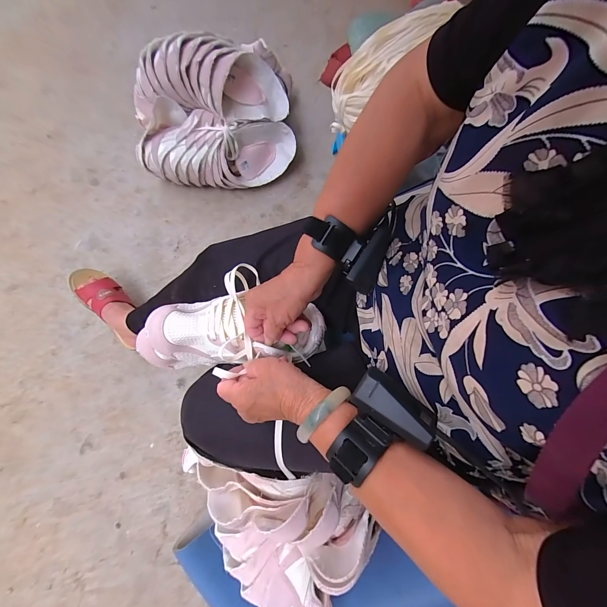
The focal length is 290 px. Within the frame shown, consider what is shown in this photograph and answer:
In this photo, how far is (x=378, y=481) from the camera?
22.3 centimetres

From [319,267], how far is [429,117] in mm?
168

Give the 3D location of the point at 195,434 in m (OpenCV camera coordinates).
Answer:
(-0.132, 0.162, 0.353)

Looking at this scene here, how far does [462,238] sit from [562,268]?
72mm

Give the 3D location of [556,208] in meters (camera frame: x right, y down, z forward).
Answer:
(0.149, -0.056, 0.169)

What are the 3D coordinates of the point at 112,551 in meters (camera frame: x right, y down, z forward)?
(-0.404, 0.526, 0.609)

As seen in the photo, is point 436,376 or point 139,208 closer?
point 436,376

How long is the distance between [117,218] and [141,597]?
926 millimetres

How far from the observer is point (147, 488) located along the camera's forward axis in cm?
64.7

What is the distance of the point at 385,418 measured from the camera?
23.7 centimetres

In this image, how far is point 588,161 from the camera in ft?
0.51

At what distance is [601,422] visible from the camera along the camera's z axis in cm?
13.5

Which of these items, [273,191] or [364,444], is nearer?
[364,444]

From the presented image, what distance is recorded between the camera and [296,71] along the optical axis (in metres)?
1.04

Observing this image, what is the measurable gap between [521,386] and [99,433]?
0.84 m

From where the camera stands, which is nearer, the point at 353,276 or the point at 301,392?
the point at 301,392

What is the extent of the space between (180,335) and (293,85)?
1.03 m

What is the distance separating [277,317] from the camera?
0.32 metres

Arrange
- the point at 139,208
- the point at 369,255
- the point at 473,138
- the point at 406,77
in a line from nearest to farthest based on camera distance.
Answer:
1. the point at 473,138
2. the point at 406,77
3. the point at 369,255
4. the point at 139,208

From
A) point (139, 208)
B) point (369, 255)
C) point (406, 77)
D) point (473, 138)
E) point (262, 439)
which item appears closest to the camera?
point (473, 138)

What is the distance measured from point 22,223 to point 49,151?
0.901ft

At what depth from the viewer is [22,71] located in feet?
3.17

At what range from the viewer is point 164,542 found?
0.62m
